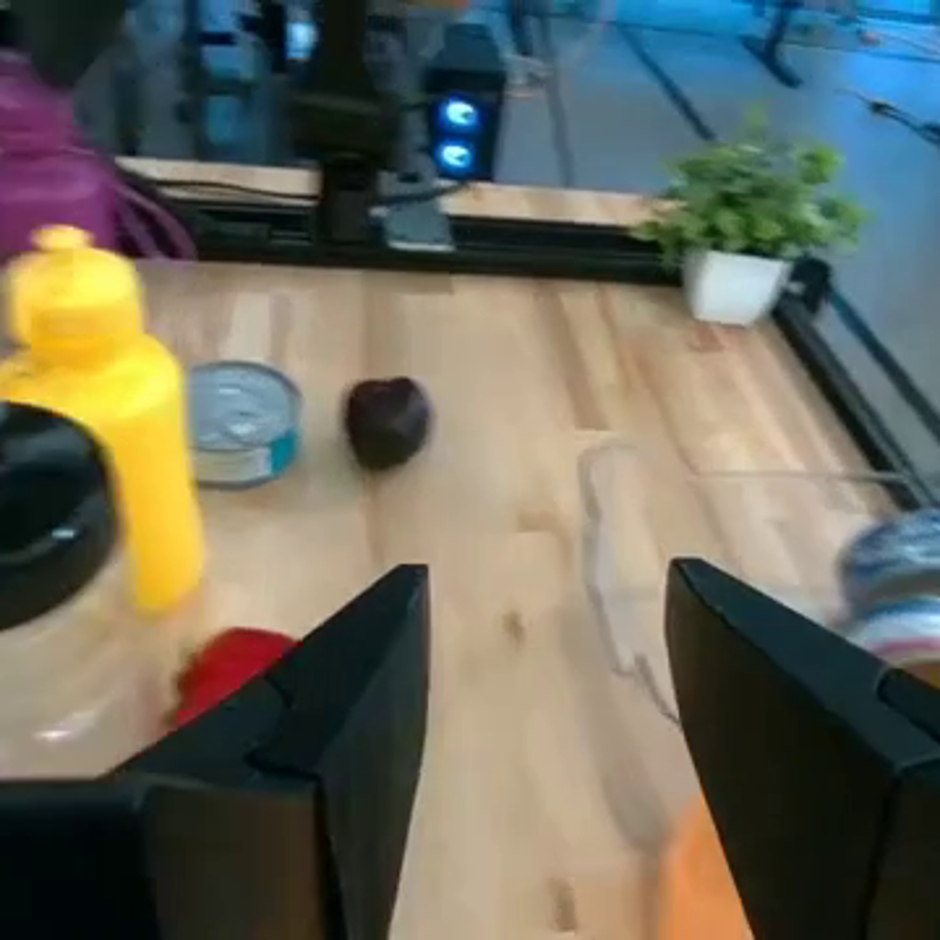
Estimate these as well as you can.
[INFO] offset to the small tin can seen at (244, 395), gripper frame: 15.8 centimetres left; 8.6 centimetres down; 39.8 centimetres forward
